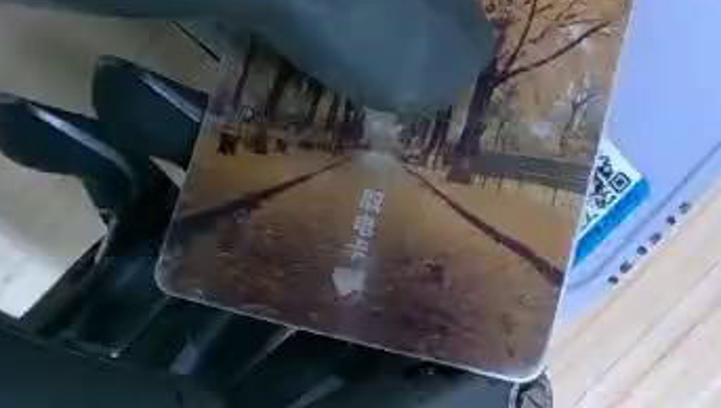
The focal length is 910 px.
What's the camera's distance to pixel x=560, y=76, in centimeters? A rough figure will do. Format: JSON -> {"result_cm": 12}
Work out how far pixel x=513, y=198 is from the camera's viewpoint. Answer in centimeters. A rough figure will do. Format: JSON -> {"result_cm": 12}
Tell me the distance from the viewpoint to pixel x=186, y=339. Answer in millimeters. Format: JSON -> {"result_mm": 135}
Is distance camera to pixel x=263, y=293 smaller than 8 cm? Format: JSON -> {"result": false}
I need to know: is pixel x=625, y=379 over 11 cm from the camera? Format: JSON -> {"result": true}
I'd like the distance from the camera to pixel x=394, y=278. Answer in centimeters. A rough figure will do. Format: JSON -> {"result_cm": 12}
